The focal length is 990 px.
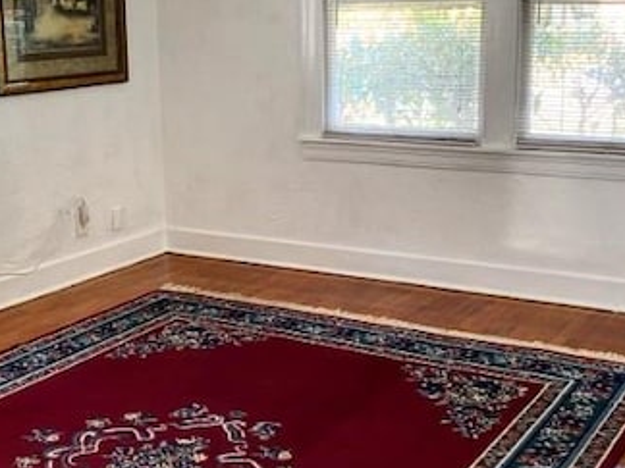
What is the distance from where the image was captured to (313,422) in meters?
3.26

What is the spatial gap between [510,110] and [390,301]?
102 cm

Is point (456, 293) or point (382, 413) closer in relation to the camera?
point (382, 413)

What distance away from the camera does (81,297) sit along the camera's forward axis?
4709mm

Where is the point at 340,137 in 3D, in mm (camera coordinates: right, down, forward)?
(139, -479, 4917)

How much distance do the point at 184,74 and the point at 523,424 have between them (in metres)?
2.90

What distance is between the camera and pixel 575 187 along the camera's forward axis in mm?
4395

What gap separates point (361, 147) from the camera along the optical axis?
486 centimetres

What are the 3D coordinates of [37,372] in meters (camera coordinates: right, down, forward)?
(-1.02, 0.52, 3.74)

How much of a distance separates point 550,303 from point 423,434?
5.11 feet

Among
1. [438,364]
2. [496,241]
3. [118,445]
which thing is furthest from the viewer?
[496,241]

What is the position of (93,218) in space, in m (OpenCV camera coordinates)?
(-1.11, -0.08, 5.06)

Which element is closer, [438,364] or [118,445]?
[118,445]

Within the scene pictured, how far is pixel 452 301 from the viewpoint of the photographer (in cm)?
457

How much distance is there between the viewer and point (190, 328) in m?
4.21

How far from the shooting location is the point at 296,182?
510cm

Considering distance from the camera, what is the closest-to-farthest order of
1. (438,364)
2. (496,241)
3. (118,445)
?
1. (118,445)
2. (438,364)
3. (496,241)

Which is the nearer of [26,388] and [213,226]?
[26,388]

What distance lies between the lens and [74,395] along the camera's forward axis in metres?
3.51

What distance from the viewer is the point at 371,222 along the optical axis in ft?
16.2

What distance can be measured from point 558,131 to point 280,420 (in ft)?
6.47

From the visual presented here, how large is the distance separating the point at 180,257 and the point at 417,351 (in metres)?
1.94

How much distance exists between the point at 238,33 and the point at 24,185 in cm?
133
